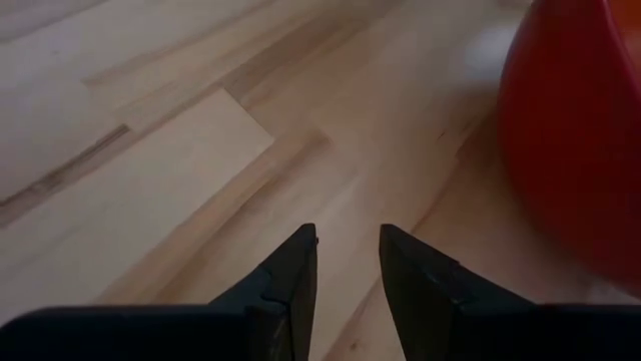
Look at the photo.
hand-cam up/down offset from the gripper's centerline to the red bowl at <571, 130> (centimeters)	2.8 up
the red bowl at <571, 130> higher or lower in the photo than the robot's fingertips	higher
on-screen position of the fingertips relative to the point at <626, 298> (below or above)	above
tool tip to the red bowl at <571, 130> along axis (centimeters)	4.9
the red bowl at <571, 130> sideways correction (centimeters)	10.2 right
